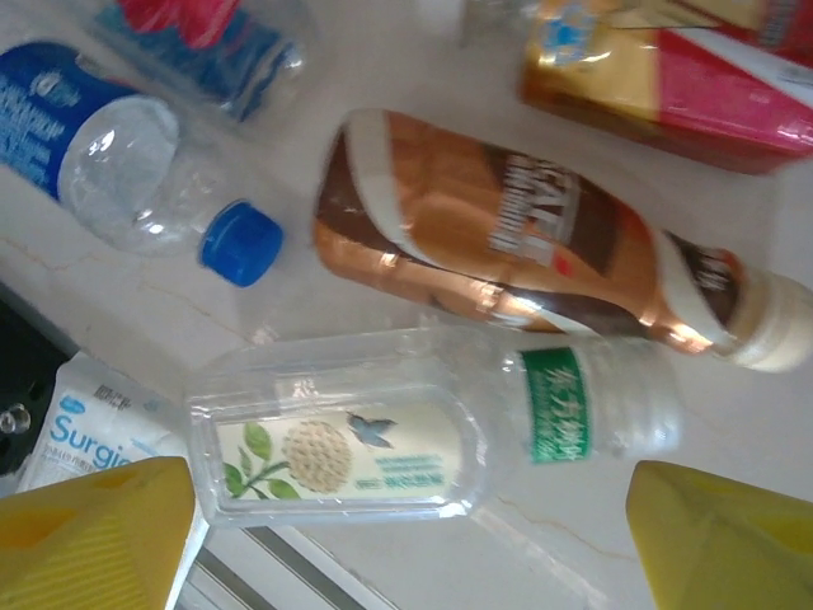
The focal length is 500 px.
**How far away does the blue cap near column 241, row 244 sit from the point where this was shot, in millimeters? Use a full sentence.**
The blue cap near column 241, row 244 is at a depth of 185 mm.

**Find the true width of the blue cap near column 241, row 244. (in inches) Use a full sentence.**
The width of the blue cap near column 241, row 244 is 1.1 in.

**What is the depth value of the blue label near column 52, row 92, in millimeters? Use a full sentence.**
Along the camera's viewing axis, the blue label near column 52, row 92 is 173 mm out.

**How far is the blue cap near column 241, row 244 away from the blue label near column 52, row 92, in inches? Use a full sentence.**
Going straight from the blue cap near column 241, row 244 to the blue label near column 52, row 92 covers 3.3 in.

